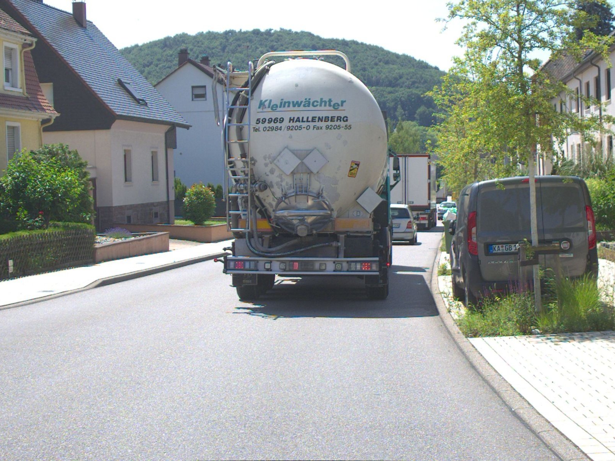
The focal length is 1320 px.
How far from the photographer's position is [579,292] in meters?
16.2

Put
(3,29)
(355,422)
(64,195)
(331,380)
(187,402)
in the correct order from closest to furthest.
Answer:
1. (355,422)
2. (187,402)
3. (331,380)
4. (64,195)
5. (3,29)

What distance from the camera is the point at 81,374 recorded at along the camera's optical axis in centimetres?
1232

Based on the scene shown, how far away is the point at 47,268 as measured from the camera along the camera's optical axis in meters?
29.2

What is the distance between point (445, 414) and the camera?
9.94 meters

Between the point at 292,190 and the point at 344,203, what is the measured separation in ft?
2.61

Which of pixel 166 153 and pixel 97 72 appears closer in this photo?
pixel 97 72

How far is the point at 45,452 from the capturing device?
27.4 feet

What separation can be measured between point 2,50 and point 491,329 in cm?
2615

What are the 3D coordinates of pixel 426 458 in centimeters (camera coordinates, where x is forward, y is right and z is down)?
(830, 75, 142)

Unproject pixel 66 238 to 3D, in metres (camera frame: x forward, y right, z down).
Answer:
(30.59, -5.61, 0.18)

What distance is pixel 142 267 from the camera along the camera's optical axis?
31.2 m

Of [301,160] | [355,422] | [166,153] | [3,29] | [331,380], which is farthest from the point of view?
[166,153]

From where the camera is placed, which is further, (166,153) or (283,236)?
(166,153)

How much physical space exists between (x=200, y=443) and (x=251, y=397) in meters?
2.16

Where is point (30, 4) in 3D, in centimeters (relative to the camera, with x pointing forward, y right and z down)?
(5128, -1083, -876)

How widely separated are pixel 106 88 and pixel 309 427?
42126mm

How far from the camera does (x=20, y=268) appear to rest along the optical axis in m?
27.1

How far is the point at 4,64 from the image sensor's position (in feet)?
127

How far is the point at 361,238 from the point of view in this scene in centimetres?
1969

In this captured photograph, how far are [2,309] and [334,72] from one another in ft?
20.0

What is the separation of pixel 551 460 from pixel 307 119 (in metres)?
11.3

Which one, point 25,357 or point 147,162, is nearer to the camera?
point 25,357
